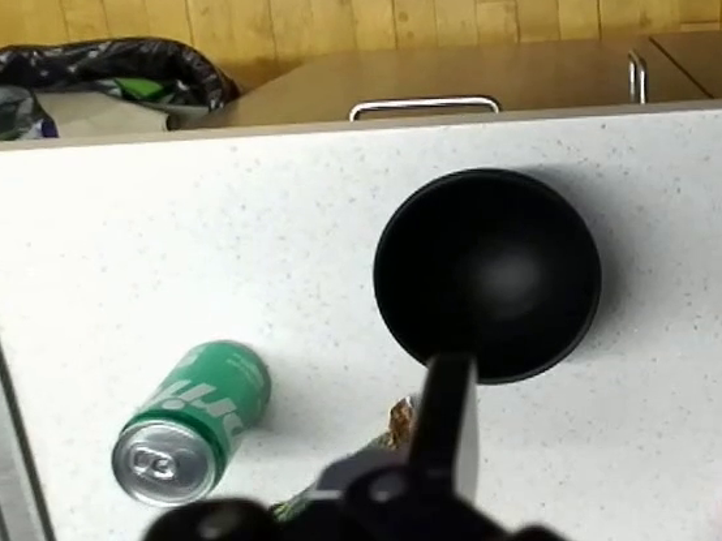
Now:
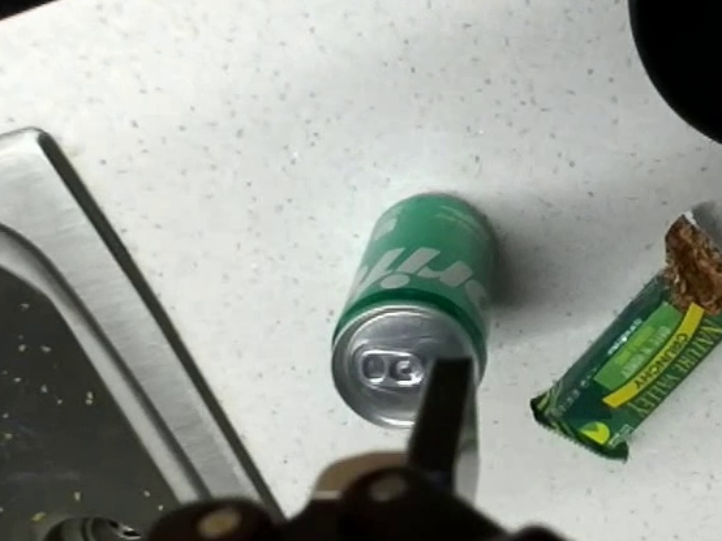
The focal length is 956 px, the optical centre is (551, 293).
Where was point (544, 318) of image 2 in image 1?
[294, 447]
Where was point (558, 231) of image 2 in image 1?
[317, 388]
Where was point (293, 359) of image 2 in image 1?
[99, 435]
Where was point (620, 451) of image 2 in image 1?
out of view
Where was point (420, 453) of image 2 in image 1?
on the gripper
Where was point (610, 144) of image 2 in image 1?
[365, 337]
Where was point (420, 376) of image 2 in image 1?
[173, 471]
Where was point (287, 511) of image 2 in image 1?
out of view
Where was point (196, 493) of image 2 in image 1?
out of view
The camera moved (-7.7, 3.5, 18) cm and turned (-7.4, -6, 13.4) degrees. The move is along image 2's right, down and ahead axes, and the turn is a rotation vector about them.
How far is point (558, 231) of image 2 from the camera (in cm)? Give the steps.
Same point in image 1: (317, 388)
Lens distortion: small
With the camera's turn undone = (317, 388) rotated by (7.4, 6, -13.4) degrees = (435, 303)
Disparity in x = 435 − 558 = -123 px
Pixels from centre = 435 − 551 = -116 px
Depth = (focal length × move right − pixels from centre × move ahead) ÷ disparity = (956 × (-7.7) − (-116) × 18) ÷ (-123) = (-7361.2 − (-2088)) ÷ (-123) = -5273.2 ÷ (-123) = 42.9 cm
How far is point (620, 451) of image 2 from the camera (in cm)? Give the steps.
Same point in image 1: out of view, so can't triangulate
Depth ≈ 47.3 cm
